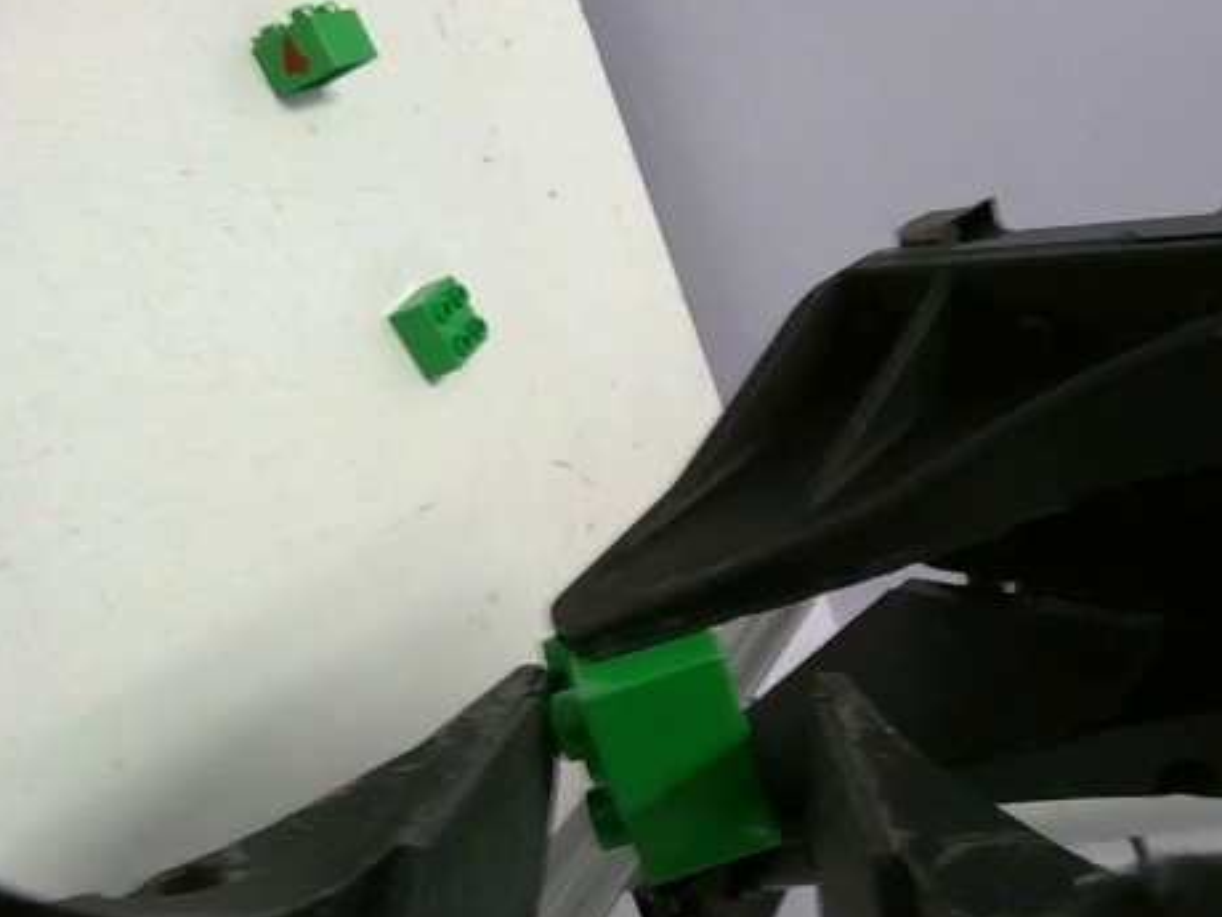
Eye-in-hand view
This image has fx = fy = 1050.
A hand sweeping in sideways from the left side of the frame would come level with which one first, the green lego @ [660, 732] or the small green studded plastic brick @ [439, 328]?
the small green studded plastic brick
Is the sign of range_to(the green lego @ [660, 732]) minus range_to(the small green studded plastic brick @ [439, 328]) positive or negative?
negative
Putting the small green studded plastic brick @ [439, 328] and the green lego @ [660, 732] in a lunchbox without changing their sideways order in the image, on which side does the green lego @ [660, 732] end up: left or right?
right
Applying a synthetic depth-of-field filter focused right near the lens, which would lose more detail, the green lego @ [660, 732] or the small green studded plastic brick @ [439, 328]?
the small green studded plastic brick
